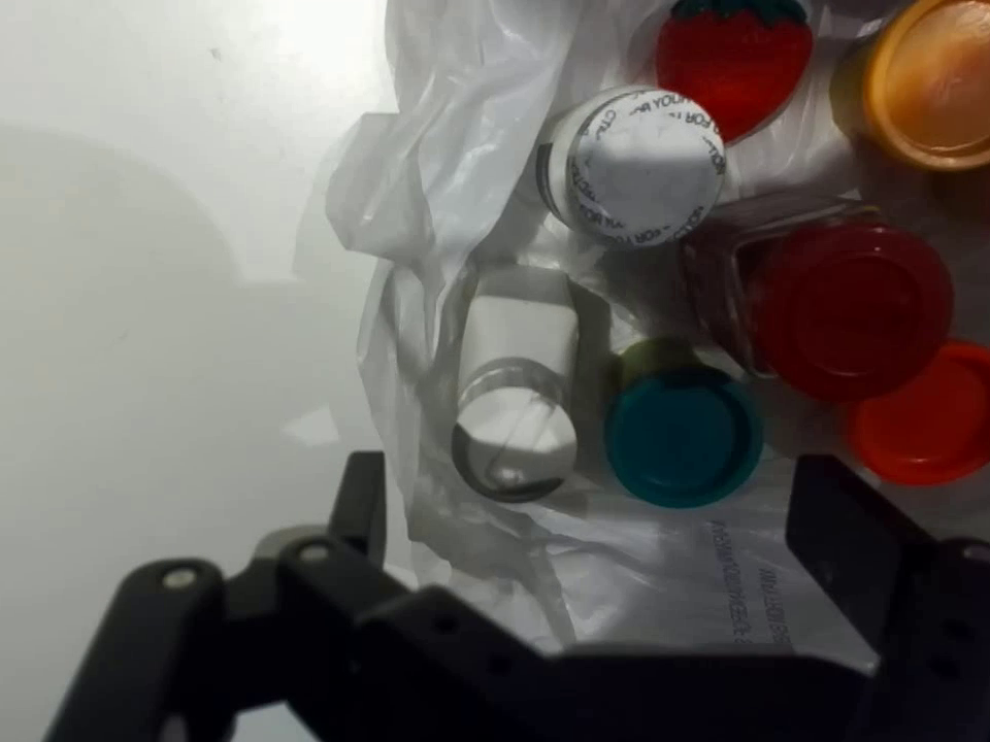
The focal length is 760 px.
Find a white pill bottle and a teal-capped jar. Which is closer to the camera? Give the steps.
White pill bottle: pixel (647, 171), depth ≈ 19.7 cm
Teal-capped jar: pixel (684, 437), depth ≈ 25.5 cm
Depths: 19.7 < 25.5
Closer: white pill bottle
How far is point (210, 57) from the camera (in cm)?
27.8
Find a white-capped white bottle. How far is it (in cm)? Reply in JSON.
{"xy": [517, 434], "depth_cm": 20.6}
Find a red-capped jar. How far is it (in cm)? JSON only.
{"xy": [854, 310], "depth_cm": 18.0}
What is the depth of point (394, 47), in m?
0.267
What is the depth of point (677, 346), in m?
0.279
